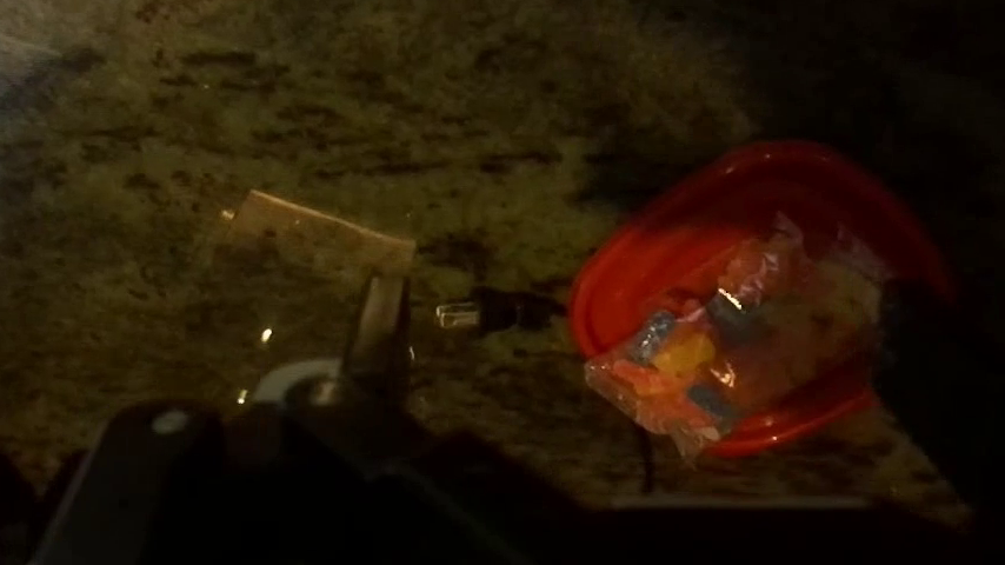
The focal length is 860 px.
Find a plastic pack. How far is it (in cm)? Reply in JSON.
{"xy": [767, 316], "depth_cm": 38.8}
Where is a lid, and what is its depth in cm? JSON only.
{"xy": [789, 177], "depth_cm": 36.6}
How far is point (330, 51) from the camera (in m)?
0.36
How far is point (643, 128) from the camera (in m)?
0.37
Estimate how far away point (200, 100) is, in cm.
38.0
